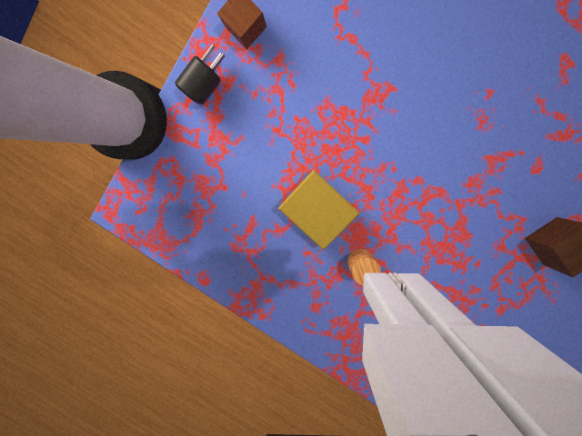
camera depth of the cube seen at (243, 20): 11 in
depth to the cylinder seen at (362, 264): 12 in
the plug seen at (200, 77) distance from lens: 11 in
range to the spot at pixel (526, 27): 12 in
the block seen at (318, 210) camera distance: 12 in
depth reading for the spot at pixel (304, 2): 12 in
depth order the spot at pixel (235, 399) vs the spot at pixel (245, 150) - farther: The spot at pixel (235, 399)
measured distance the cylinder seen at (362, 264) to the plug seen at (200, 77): 10 in
